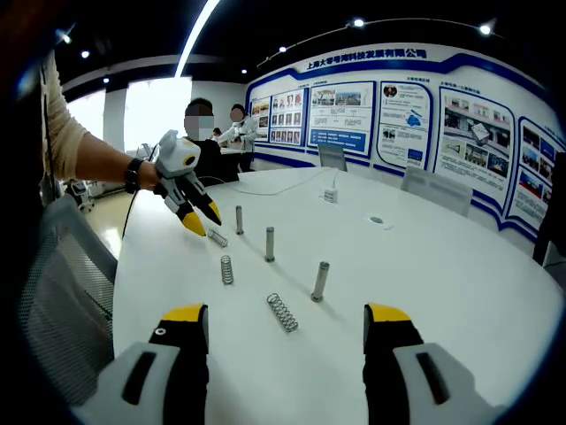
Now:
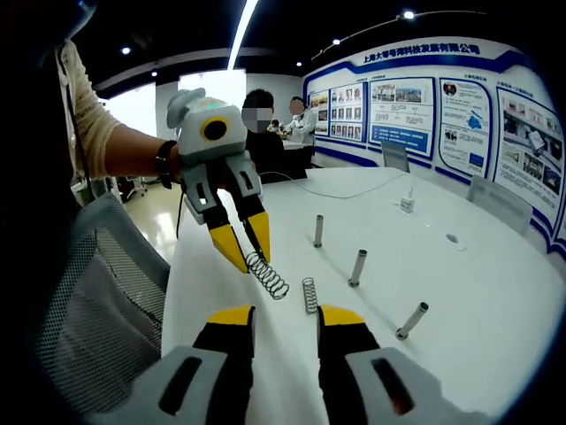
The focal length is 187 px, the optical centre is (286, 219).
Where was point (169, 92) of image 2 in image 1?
[117, 99]
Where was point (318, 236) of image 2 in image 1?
[239, 225]
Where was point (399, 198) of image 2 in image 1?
[323, 190]
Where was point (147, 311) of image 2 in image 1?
[98, 302]
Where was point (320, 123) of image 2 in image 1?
[260, 129]
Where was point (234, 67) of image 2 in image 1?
[182, 75]
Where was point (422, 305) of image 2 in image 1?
[322, 264]
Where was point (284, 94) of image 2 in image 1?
[225, 101]
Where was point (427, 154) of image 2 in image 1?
[365, 153]
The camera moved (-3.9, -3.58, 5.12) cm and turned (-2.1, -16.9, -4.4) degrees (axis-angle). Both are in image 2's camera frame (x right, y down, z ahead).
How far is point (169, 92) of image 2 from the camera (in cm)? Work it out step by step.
Match in image 1: (117, 99)
Lens distortion: too large to triangulate
Estimated depth ~ 302.2 cm
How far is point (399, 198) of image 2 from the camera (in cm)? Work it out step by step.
Match in image 1: (323, 190)
Lens distortion: too large to triangulate
Estimated depth ~ 54.8 cm
